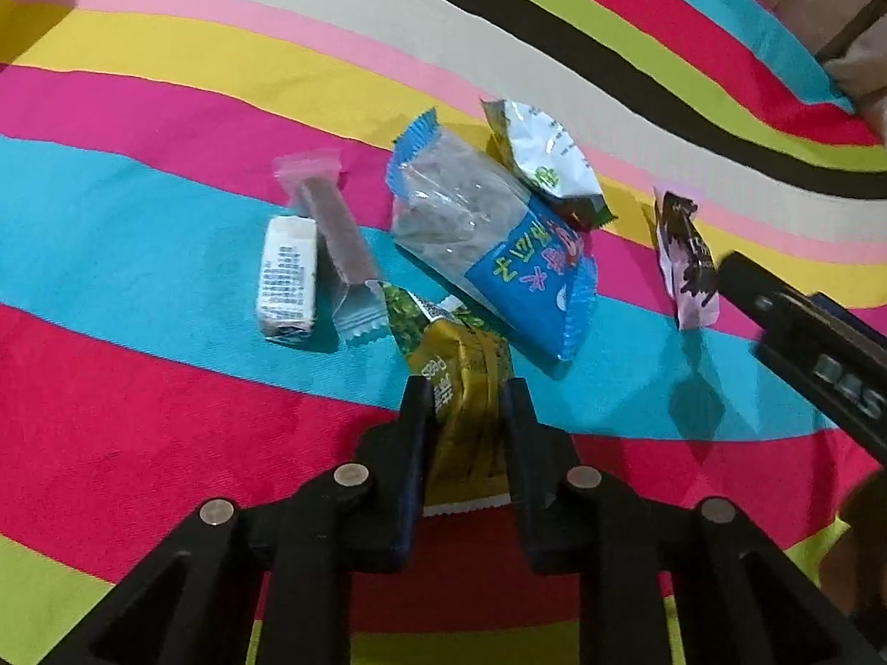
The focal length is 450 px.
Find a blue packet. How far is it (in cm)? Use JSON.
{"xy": [508, 260], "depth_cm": 13.8}
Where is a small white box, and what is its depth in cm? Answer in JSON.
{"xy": [286, 277], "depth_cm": 11.3}
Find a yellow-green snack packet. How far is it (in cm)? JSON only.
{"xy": [461, 354], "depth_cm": 11.0}
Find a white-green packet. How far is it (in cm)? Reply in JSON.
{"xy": [543, 158], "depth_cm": 17.0}
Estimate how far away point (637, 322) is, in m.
0.193
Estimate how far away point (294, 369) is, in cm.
11.9
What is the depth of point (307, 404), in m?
0.116
